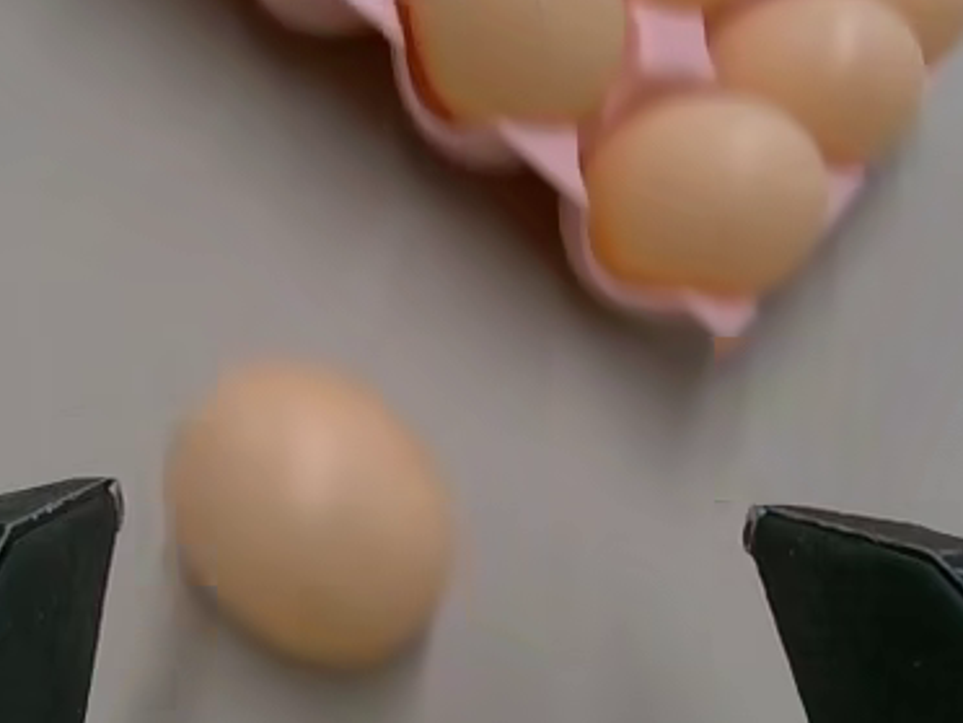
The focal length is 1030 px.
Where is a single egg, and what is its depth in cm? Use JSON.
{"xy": [311, 511], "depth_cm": 13.8}
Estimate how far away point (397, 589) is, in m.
0.14
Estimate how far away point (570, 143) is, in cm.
18.6
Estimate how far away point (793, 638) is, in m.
0.10
